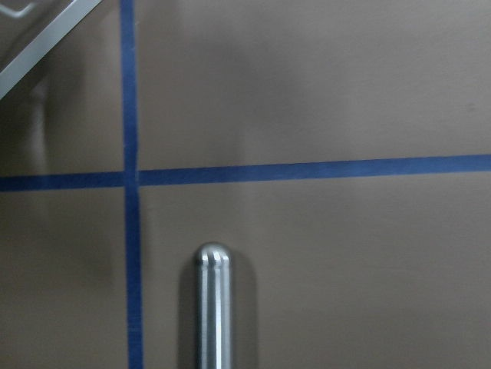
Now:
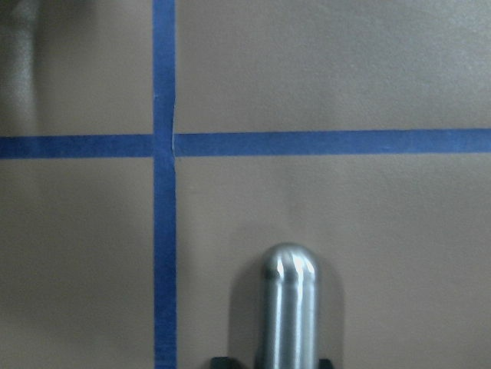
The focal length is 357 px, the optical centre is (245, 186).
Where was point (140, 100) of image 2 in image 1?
[114, 149]
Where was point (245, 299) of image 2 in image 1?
[187, 282]
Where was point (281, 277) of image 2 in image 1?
[205, 263]
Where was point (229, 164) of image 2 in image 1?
[174, 190]
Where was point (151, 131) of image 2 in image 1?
[122, 169]
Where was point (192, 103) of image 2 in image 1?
[149, 150]
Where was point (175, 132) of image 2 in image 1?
[138, 170]
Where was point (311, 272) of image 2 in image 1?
[226, 259]
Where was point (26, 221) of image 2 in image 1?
[40, 233]
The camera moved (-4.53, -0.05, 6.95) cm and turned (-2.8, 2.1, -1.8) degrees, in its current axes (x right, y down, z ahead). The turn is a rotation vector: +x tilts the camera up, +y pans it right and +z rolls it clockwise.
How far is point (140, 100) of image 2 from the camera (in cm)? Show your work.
Same point in image 1: (114, 149)
Lens distortion: small
With the camera's turn undone = (114, 149) rotated by (2.8, -2.1, 1.8) degrees = (100, 126)
Shift in x = 100 − 140 = -40 px
Pixels from centre = 100 − 245 = -145 px
Depth = (focal length × move right − pixels from centre × move ahead) / shift = (357 × (-4.53) − (-145) × 6.95) / (-40) = (-1617.21 − (-1007.75)) / (-40) = -609.46 / (-40) = 15.2 cm
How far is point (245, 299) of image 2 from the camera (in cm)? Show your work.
Same point in image 1: (187, 282)
Lens distortion: small
With the camera's turn undone = (187, 282) rotated by (2.8, -2.1, 1.8) degrees = (172, 262)
Shift in x = 172 − 245 = -73 px
Pixels from centre = 172 − 245 = -73 px
Depth = (focal length × move right − pixels from centre × move ahead) / shift = (357 × (-4.53) − (-73) × 6.95) / (-73) = (-1617.21 − (-507.35)) / (-73) = -1109.86 / (-73) = 15.2 cm
